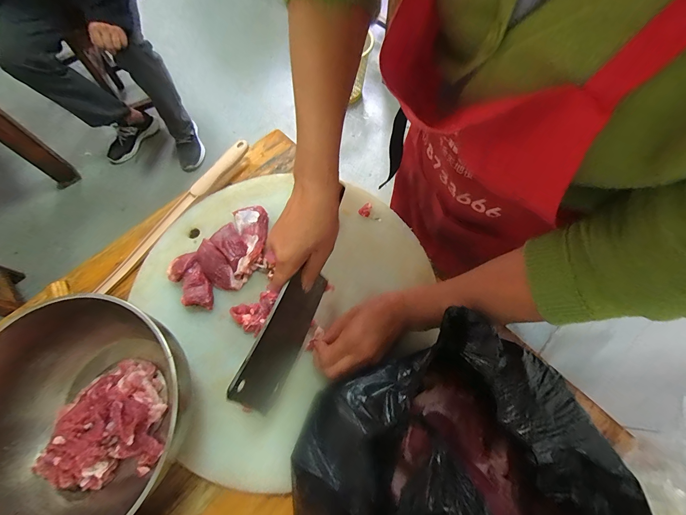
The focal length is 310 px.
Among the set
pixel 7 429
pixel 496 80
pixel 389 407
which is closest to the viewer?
pixel 496 80

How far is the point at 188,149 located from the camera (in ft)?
4.876

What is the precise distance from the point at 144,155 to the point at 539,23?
6.018 ft

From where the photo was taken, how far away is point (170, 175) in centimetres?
148.1

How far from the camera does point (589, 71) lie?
0.450ft

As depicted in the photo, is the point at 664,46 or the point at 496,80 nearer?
the point at 664,46

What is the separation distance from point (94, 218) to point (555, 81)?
5.744ft

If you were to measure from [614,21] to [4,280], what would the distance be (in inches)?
68.67

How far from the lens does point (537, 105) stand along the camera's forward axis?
0.547ft

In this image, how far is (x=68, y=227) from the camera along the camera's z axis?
135.4cm

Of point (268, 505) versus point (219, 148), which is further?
point (219, 148)

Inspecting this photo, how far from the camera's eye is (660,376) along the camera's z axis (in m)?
0.650

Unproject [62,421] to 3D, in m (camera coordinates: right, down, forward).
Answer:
(-0.289, 0.169, 0.322)

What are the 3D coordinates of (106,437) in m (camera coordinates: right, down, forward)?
(-0.252, 0.192, 0.333)

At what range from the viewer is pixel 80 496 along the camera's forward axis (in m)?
0.337

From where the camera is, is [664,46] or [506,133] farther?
[506,133]

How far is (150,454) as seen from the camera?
353 millimetres

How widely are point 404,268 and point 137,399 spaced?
36.4 cm

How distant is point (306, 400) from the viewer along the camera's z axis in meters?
0.386

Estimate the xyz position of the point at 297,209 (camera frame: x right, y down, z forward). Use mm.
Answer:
(-45, -47, 306)

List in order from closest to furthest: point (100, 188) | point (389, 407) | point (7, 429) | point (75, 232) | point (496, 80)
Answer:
point (496, 80) → point (389, 407) → point (7, 429) → point (75, 232) → point (100, 188)

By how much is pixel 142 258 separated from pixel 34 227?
1.336 metres

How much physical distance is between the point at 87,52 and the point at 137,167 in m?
0.499
